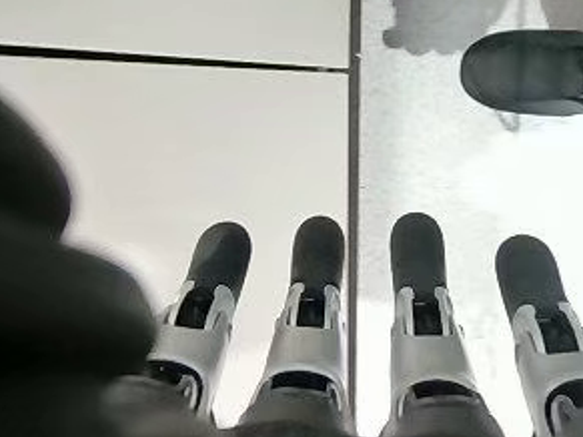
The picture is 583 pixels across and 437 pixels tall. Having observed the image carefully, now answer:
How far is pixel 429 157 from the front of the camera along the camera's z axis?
532 mm

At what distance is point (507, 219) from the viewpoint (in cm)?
51.4

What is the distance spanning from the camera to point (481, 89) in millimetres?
477

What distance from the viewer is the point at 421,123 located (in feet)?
1.734

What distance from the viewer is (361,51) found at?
534mm

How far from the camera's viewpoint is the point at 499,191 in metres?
0.513

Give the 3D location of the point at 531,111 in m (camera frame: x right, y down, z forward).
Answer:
(0.190, -0.084, 0.466)

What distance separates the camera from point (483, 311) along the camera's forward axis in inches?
21.17

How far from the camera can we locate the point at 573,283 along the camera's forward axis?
1.642ft

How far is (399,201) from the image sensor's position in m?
0.551
